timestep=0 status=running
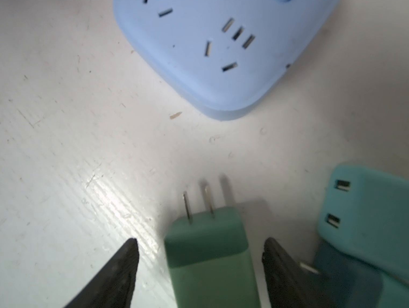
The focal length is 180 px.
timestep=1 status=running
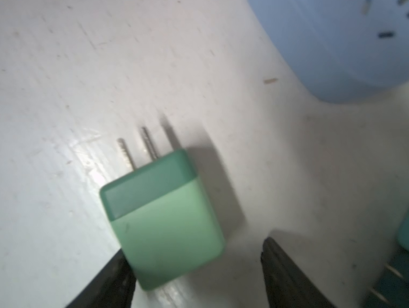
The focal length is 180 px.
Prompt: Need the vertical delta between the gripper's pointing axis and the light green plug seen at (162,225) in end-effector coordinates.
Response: 25 millimetres up

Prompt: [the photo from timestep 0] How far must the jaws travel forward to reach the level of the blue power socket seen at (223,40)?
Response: 38 millimetres

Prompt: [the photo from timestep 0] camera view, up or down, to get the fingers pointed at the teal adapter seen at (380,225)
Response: up

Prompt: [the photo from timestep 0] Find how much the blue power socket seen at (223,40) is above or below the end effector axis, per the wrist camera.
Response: 89 millimetres up

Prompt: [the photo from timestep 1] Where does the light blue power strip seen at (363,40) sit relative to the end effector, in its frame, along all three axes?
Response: 68 millimetres to the right, 89 millimetres up and 22 millimetres forward

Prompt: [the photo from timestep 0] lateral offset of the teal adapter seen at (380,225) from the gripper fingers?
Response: 82 millimetres to the right

